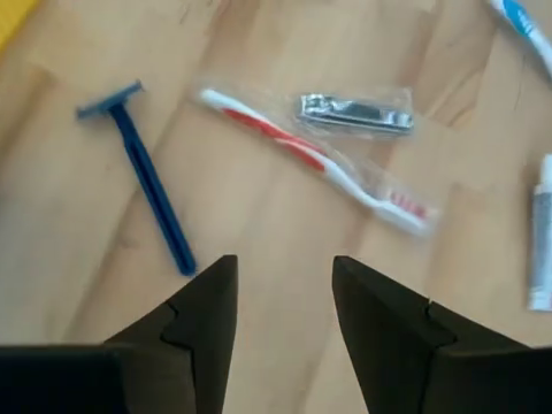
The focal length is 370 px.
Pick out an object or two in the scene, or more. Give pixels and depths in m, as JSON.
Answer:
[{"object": "nail clipper", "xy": [357, 112], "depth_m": 0.238}, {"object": "red-and-white wrapped toothbrush", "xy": [314, 155], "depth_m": 0.233}, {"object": "blue razor", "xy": [147, 178], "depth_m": 0.207}]

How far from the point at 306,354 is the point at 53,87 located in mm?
216

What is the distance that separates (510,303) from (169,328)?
0.831ft

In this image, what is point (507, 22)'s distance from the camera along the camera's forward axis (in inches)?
11.10

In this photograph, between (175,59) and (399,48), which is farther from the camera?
(399,48)

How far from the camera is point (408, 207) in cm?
24.4

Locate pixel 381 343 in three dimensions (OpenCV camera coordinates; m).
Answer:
(0.021, 0.028, 0.076)

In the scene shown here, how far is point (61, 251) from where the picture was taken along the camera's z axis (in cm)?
19.9

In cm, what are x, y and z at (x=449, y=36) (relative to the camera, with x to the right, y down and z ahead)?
(12.4, -12.2, 27.4)

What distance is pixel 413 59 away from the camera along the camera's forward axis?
0.264m

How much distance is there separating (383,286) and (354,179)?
0.164m

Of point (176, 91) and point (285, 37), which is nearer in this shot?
point (176, 91)

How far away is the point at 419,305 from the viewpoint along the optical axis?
0.242 feet

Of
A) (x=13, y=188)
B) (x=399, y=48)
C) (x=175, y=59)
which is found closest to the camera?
(x=13, y=188)

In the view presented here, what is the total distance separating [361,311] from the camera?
0.279 feet

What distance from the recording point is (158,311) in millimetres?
71

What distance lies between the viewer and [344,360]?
22.0cm

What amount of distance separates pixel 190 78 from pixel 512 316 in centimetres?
25.5
